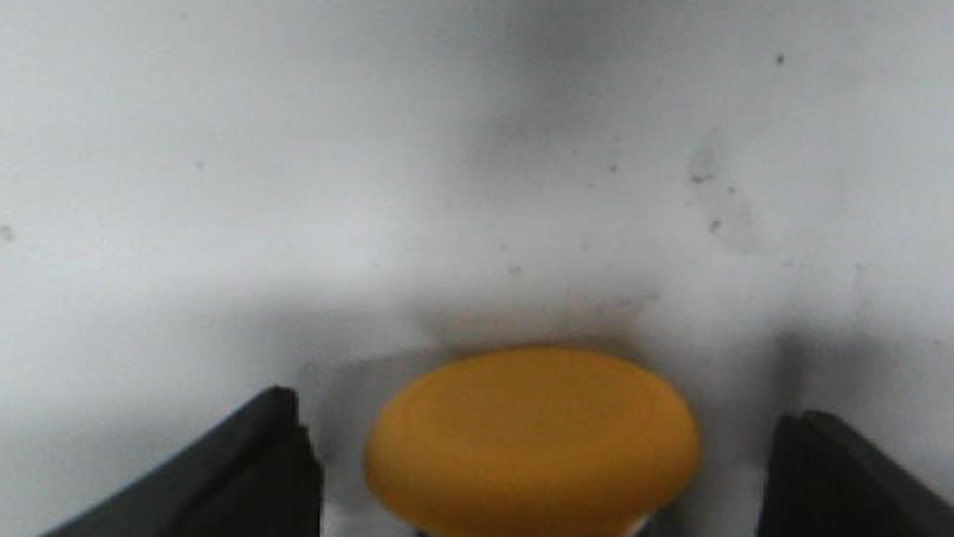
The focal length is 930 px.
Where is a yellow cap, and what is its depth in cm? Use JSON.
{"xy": [522, 454], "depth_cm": 10.0}
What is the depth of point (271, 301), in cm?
12.3
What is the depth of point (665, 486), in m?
0.105
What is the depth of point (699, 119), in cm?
12.1
